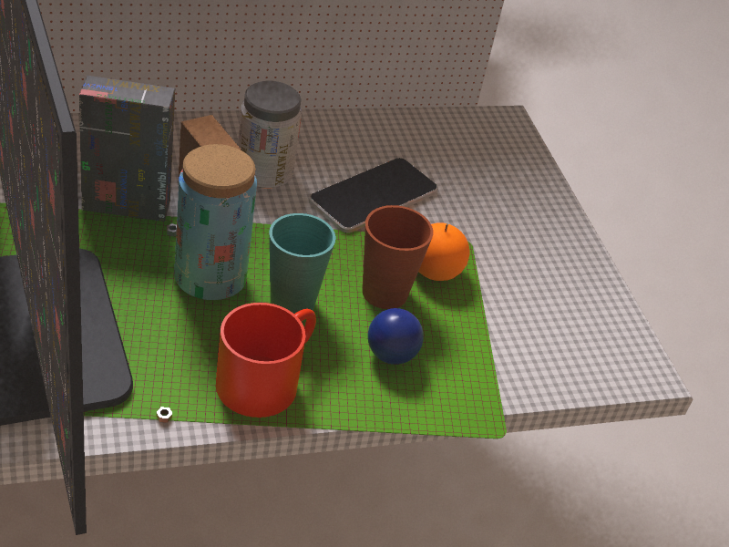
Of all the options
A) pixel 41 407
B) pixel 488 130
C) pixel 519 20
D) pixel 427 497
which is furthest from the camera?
pixel 519 20

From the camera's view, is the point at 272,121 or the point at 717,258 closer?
the point at 272,121

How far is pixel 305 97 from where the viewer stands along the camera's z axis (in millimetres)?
1667

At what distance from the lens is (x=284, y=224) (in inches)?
45.93

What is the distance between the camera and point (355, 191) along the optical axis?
1.354m

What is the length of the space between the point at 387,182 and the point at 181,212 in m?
0.326

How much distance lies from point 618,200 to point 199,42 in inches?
57.31

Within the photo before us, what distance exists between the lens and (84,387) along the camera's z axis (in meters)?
1.071

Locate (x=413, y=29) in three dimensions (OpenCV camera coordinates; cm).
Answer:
(7.0, -34.9, 163.2)

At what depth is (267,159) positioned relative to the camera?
1.312 m

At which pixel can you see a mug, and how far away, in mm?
(261, 343), 1130 mm

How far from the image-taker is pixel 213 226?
44.08 inches

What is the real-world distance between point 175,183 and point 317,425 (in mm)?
387

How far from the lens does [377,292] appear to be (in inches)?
47.56

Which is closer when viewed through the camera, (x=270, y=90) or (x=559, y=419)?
(x=559, y=419)

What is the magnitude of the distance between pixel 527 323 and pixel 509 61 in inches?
79.40

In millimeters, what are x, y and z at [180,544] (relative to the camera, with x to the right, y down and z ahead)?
(-300, 443, 1862)

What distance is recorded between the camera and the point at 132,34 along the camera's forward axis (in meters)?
1.528

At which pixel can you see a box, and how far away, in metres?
(126, 148), 1.209 metres
